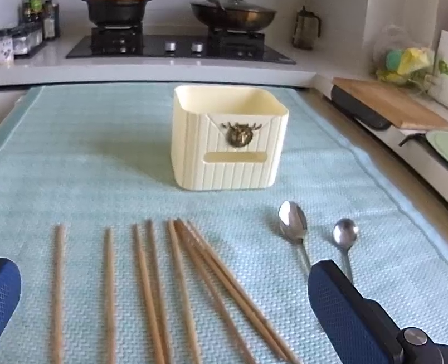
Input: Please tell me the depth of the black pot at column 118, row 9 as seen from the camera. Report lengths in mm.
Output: About 1006 mm
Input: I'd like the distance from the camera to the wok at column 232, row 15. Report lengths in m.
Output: About 1.053 m
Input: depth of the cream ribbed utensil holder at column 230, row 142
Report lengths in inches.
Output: About 19.0 in
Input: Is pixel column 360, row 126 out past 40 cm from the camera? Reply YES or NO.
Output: YES
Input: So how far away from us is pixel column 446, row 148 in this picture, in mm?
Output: About 601 mm
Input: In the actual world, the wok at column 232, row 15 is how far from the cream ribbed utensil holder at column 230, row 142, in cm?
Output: About 75.4 cm
